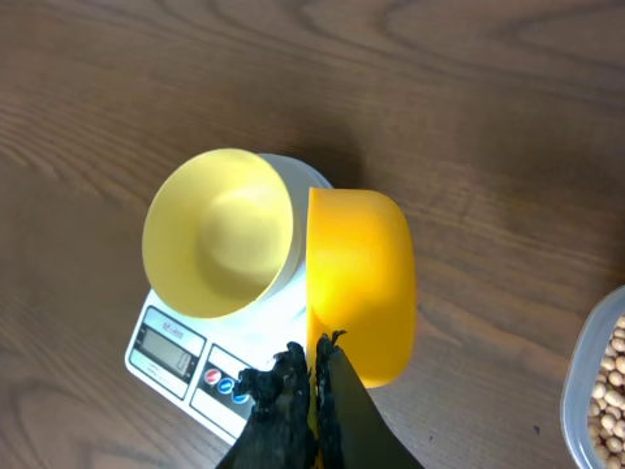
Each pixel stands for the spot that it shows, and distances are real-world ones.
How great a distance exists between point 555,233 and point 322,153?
18.9cm

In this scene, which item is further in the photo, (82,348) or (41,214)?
(41,214)

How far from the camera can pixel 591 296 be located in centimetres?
28.0

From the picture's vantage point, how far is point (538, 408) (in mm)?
275

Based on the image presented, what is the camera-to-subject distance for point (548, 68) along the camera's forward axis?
323 mm

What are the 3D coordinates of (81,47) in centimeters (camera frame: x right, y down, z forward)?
(-28.9, -23.3, 51.3)

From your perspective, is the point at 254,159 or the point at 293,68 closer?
the point at 254,159

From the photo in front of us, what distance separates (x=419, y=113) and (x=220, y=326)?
23.6cm

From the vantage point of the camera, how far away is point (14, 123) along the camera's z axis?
20.48 inches

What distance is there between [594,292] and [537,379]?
0.068 metres

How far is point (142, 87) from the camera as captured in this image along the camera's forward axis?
46.0cm

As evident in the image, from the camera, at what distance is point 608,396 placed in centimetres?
21.6

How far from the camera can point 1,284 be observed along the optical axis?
18.12 inches

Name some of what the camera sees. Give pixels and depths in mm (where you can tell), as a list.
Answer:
- clear tub (577, 378)
- bright yellow scoop (361, 285)
- grey display (167, 345): 352 mm

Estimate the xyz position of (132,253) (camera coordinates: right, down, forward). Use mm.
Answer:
(-178, 19, 410)

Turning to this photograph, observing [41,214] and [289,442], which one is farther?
[41,214]

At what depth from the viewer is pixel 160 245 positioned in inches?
12.30

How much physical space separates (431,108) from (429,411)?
231 millimetres
